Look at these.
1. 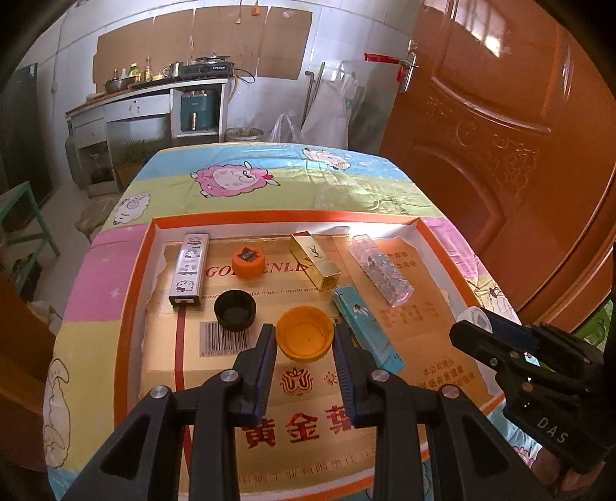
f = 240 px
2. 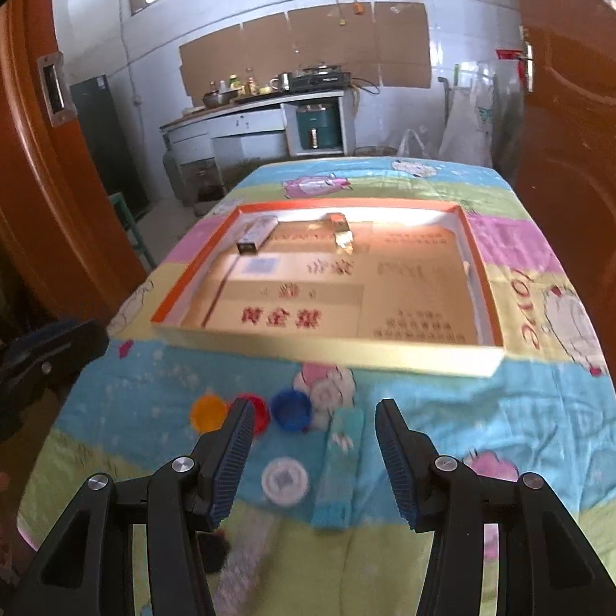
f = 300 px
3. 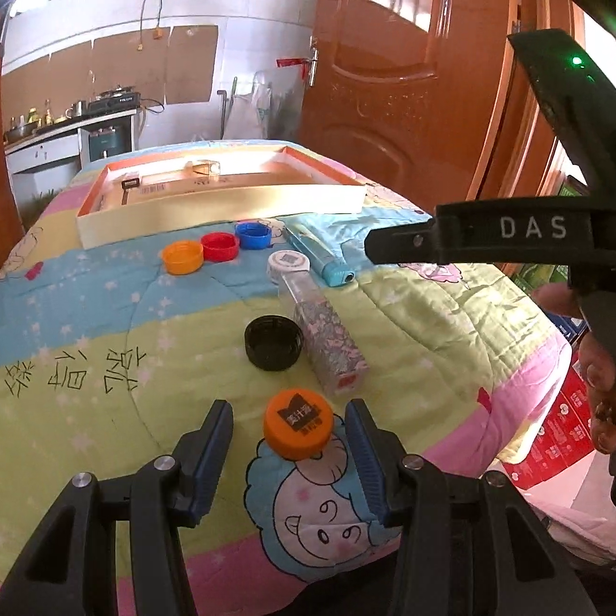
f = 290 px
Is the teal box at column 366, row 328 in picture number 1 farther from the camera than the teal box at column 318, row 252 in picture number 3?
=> No.
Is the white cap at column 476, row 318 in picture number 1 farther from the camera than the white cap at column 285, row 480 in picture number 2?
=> No.
